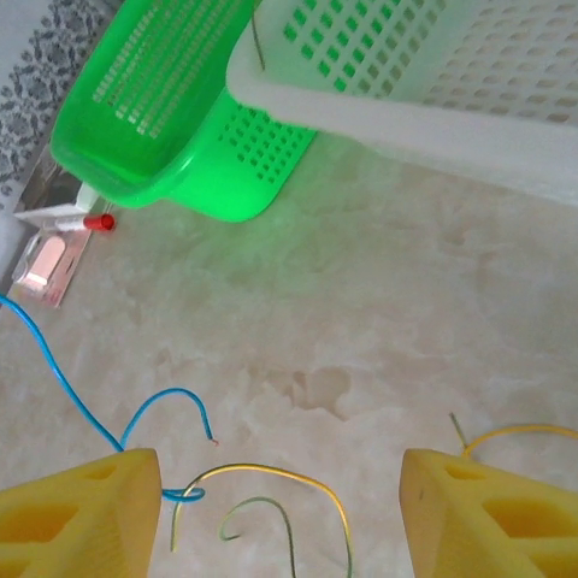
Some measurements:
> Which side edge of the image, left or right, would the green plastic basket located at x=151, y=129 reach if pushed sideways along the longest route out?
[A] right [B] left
[A]
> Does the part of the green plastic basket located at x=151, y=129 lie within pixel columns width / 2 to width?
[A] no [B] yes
[A]
